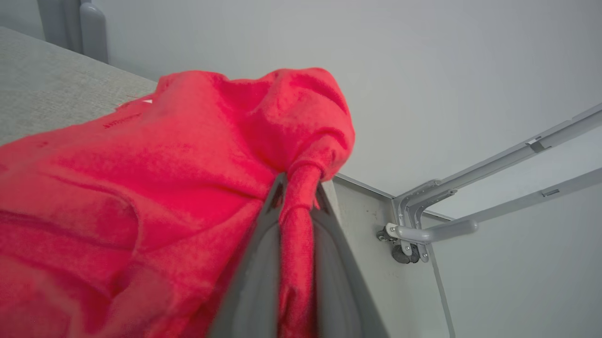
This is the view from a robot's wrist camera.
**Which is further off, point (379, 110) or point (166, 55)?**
point (379, 110)

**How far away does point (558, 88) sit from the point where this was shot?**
50.7 centimetres

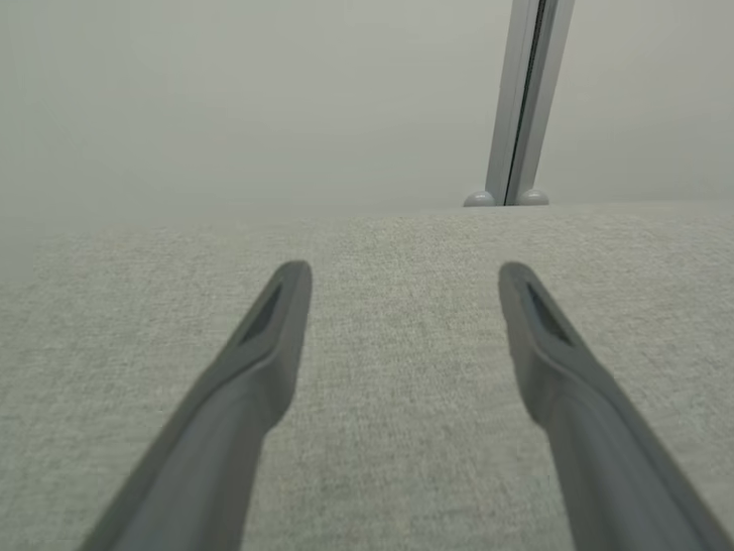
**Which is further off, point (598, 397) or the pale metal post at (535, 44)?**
the pale metal post at (535, 44)

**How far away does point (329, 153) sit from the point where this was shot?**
55.6 centimetres

